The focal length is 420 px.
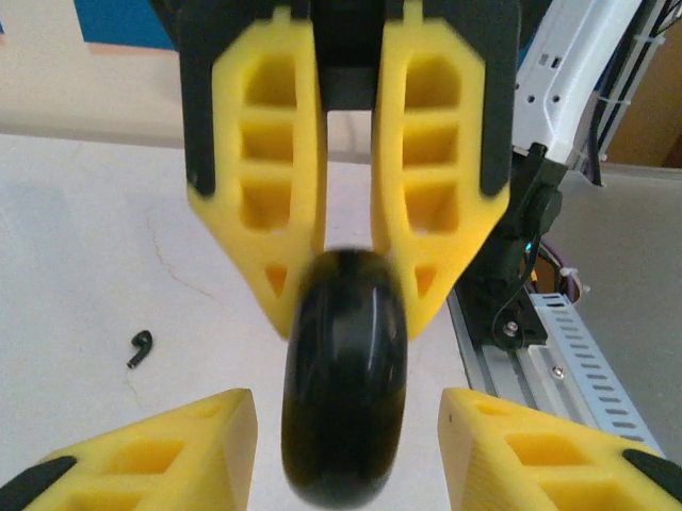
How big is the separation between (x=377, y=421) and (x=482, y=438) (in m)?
0.02

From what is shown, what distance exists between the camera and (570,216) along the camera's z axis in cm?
57.1

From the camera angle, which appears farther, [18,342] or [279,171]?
[18,342]

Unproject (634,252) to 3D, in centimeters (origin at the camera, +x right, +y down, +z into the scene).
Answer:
(36.1, -0.3, 51.2)

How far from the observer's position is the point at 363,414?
68 millimetres

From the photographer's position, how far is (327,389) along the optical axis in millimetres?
67

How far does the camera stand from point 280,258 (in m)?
0.09

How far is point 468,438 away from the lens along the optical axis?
7.1cm

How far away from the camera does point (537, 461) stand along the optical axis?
0.223 feet

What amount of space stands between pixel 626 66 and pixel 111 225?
67.4 cm

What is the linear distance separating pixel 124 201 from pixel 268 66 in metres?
0.49

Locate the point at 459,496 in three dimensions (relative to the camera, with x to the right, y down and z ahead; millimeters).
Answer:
(21, 43, 74)

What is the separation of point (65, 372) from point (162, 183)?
11.71 inches

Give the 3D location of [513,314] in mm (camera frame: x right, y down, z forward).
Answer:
(159, 55, 387)

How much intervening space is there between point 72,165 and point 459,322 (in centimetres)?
53.8

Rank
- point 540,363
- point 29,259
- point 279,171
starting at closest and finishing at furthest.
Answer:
1. point 279,171
2. point 540,363
3. point 29,259

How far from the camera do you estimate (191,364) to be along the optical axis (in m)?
0.33

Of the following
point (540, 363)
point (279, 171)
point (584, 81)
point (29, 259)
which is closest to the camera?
point (279, 171)

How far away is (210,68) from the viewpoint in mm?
80

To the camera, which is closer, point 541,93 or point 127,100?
point 541,93

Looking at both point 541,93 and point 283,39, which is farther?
point 541,93

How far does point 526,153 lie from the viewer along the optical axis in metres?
0.34
